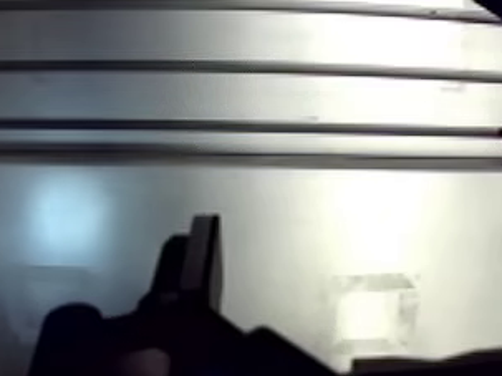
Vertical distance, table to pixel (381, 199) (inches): 0.0
